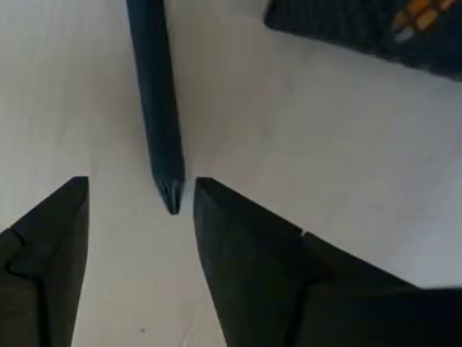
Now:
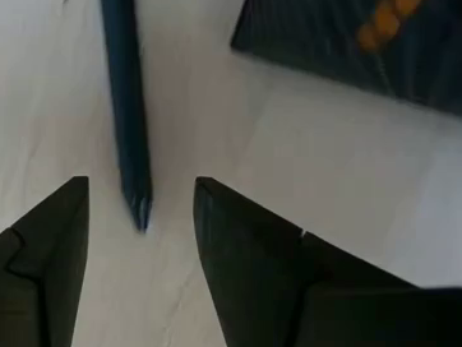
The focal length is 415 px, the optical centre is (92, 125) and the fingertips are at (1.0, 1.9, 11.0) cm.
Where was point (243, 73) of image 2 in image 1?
[276, 47]
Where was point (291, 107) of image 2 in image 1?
[327, 82]
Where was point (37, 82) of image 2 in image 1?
[61, 61]
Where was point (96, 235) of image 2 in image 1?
[127, 215]
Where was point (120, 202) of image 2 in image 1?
[151, 182]
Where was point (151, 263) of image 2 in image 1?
[186, 242]
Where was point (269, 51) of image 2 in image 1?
[304, 32]
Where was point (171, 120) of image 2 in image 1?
[202, 98]
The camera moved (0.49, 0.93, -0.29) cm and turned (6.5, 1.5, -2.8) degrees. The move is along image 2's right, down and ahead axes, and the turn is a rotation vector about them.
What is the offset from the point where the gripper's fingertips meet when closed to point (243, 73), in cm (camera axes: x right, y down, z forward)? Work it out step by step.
In image 1: (276, 47)
Lens distortion: small
Corrected for the turn = (276, 47) rotated by (-6.5, -1.5, 2.8) degrees = (263, 104)
Shift in y = 104 − 73 = 31 px
Pixels from centre = 104 − 125 = -21 px
Depth = (focal length × move down − pixels from centre × move ahead) / shift = (415 × 0.93 − (-21) × (-0.29)) / 31 = (385.95 − 6.09) / 31 = 379.86 / 31 = 12.3 cm
Right of the camera = (x − centre x) × depth / focal length = (243 − 92) × 12.3 / 415 = 4.5 cm
Down from the camera = (y − centre y) × depth / focal length = (73 − 125) × 12.3 / 415 = -1.5 cm
Offset = (right, down, depth) − fingertips = (4.5, -1.5, 12.3) − (1.0, 1.9, 11.0) = (3.5, -3.4, 1.3) cm
Between the fingers? no
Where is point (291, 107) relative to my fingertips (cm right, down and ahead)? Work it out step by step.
In image 1: (327, 82)
Lens distortion: small
Corrected for the turn = (327, 82) rotated by (-6.5, -1.5, 2.8) degrees = (313, 141)
Shift in y = 141 − 107 = 34 px
Pixels from centre = 141 − 125 = 16 px
Depth = (focal length × move down − pixels from centre × move ahead) / shift = (415 × 0.93 − 16 × (-0.29)) / 34 = (385.95 − (-4.64)) / 34 = 390.59 / 34 = 11.5 cm
Right of the camera = (x − centre x) × depth / focal length = (291 − 92) × 11.5 / 415 = 5.5 cm
Down from the camera = (y − centre y) × depth / focal length = (107 − 125) × 11.5 / 415 = -0.5 cm
Offset = (right, down, depth) − fingertips = (5.5, -0.5, 11.5) − (1.0, 1.9, 11.0) = (4.5, -2.4, 0.5) cm
Between the fingers? no
